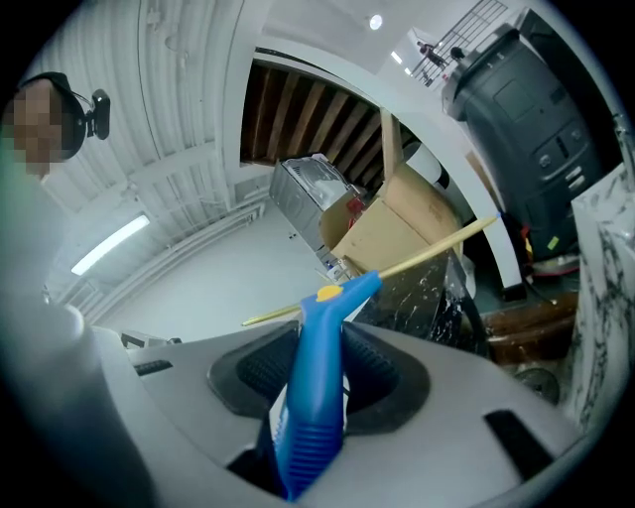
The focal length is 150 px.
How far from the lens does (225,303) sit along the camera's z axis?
84.30 inches

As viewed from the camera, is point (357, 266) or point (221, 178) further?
point (221, 178)

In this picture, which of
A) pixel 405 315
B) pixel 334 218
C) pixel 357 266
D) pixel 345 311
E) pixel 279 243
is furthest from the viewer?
pixel 279 243

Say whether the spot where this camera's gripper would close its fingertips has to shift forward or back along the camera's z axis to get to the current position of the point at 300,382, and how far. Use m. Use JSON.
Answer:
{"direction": "back", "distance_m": 0.031}

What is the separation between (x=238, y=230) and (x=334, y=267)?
2523 millimetres

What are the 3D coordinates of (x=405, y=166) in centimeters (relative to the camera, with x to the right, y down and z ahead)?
(48.7, -46.6, 69.1)

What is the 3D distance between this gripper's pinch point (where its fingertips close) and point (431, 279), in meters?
0.41

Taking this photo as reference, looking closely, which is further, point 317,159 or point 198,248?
point 198,248

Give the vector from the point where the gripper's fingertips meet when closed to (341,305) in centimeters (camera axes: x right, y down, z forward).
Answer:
(2.6, -1.0, 0.7)

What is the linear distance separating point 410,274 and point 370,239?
0.22 meters

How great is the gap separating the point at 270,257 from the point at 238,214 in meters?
0.97

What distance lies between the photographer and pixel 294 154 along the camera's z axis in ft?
6.04

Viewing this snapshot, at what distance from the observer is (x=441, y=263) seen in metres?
0.38

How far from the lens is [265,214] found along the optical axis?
3126mm

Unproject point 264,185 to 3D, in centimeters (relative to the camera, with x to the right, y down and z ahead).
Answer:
(-95.5, -118.9, 250.5)

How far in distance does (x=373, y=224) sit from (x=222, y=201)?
2613mm

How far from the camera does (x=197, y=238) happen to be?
1993 mm

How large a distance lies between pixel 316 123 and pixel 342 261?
5.784ft

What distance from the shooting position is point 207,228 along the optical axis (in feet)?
6.84

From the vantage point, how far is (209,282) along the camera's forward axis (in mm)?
2163

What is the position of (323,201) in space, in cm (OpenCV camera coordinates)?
(5.7, -40.3, 120.2)

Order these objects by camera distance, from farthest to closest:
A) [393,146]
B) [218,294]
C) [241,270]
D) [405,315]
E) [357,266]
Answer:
1. [241,270]
2. [218,294]
3. [357,266]
4. [393,146]
5. [405,315]

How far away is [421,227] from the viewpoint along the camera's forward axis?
1.509ft

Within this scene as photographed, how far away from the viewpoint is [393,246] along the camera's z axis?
568 millimetres

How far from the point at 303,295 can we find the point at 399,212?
2532 millimetres

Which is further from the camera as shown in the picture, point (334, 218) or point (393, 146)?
point (334, 218)

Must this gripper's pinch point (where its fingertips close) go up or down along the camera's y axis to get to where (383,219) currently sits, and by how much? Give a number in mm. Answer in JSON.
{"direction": "up", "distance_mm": 166}
